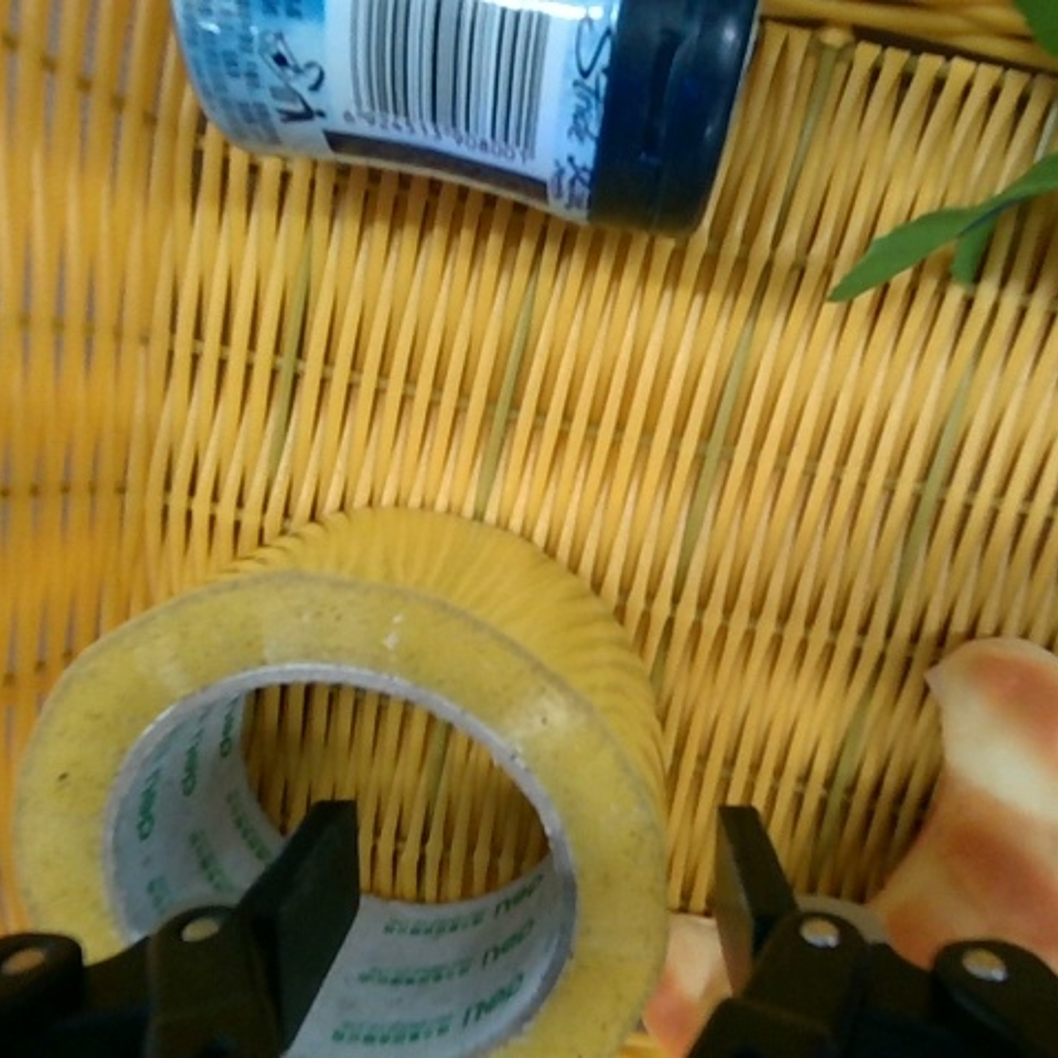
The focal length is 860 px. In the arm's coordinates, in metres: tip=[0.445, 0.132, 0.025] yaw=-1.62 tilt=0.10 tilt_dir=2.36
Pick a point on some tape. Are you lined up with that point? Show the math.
Tape: pixel (605, 805)
Where the gripper would land: (556, 776)
Offset right in the picture ≈ 0.013 m
Offset up in the picture ≈ 0.022 m (as if seen from straight overhead; perspective puts the point's pixel below the landing spot)
Picture right, in the arm's axes = (cos(yaw), sin(yaw)) = (cos(-1.62), sin(-1.62)) = (-0.049, -0.999)
Picture up, in the arm's axes = (-sin(yaw), cos(yaw)) = (0.999, -0.049)
Move = offset right · picture right + offset up · picture up = 0.013 · (-0.049, -0.999) + 0.022 · (0.999, -0.049) = (0.021, -0.014) m
Goal = tip + move = (0.445, 0.132) + (0.021, -0.014) = (0.466, 0.118) m
Distance to move = √(0.021² + (-0.014)²) = 0.025 m
Lined up (within 0.02 m)? 0.025 ≥ 0.02, so no
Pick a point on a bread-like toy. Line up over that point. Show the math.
Bread-like toy: pixel (1021, 818)
Where the gripper would land: (556, 776)
Offset right in the picture ≈ 0.090 m
Offset up in the picture ≈ 0.006 m (as if seen from straight overhead; perspective puts the point's pixel below the landing spot)
Picture right, in the arm's axes = (cos(yaw), sin(yaw)) = (cos(-1.62), sin(-1.62)) = (-0.049, -0.999)
Picture up, in the arm's axes = (-sin(yaw), cos(yaw)) = (0.999, -0.049)
Move = offset right · picture right + offset up · picture up = 0.090 · (-0.049, -0.999) + 0.006 · (0.999, -0.049) = (0.002, -0.090) m
Goal = tip + move = (0.445, 0.132) + (0.002, -0.090) = (0.447, 0.042) m
Distance to move = √(0.002² + (-0.090)²) = 0.090 m
Already lined up (within 0.02 m)? 0.090 ≥ 0.02, so no
